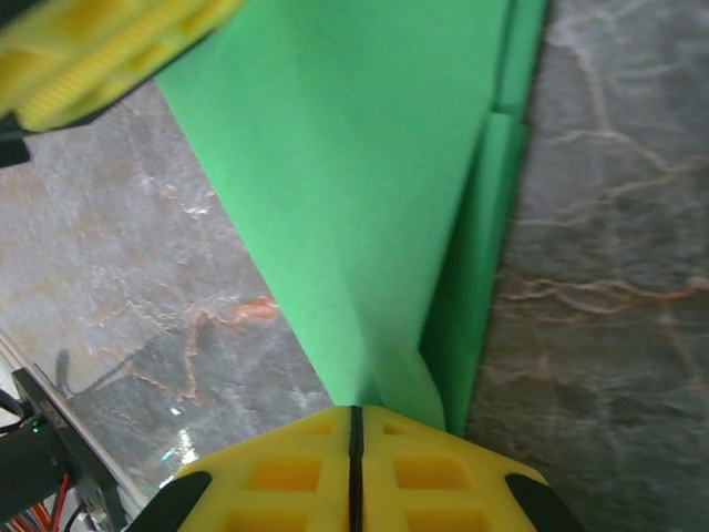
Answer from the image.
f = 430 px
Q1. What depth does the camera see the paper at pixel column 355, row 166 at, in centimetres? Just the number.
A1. 7.2

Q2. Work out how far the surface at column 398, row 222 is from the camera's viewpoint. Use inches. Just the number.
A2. 2.7

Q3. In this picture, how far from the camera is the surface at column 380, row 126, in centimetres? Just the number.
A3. 6.6

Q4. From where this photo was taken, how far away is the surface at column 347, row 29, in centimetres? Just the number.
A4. 6.4

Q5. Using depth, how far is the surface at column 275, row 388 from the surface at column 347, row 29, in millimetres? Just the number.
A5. 90

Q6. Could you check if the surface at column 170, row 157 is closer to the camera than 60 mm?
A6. no

